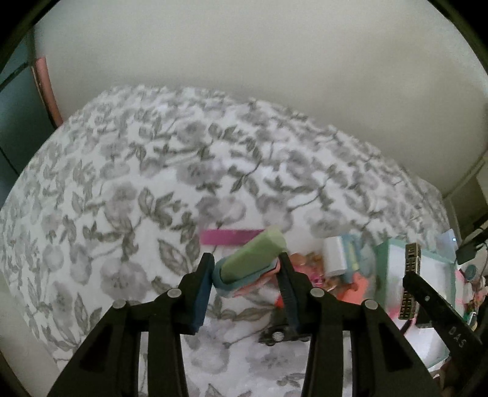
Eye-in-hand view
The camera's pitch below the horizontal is 56 degrees.
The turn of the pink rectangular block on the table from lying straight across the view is 3 degrees.
